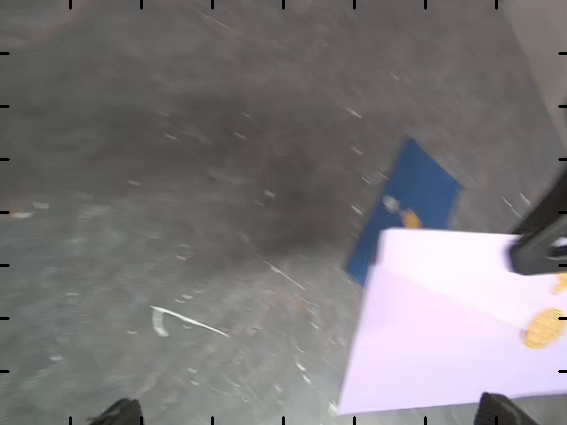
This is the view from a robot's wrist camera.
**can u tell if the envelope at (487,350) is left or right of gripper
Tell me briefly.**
In the photo, the envelope at (487,350) is found to the right of the gripper.

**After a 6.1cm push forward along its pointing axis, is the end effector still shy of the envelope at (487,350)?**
Yes

